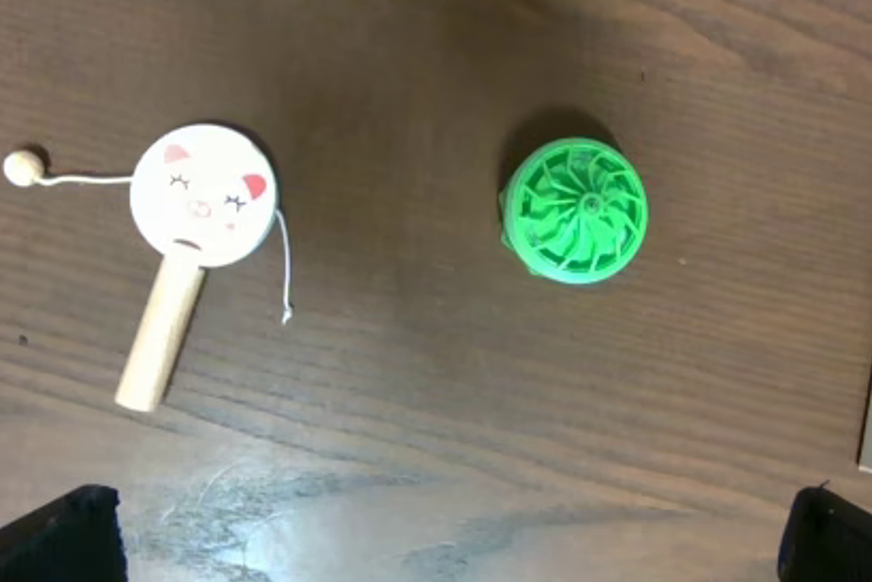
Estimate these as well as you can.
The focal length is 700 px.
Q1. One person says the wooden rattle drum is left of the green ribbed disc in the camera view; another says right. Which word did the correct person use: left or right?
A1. Left.

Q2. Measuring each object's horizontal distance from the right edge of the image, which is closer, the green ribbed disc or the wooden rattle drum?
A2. The green ribbed disc.

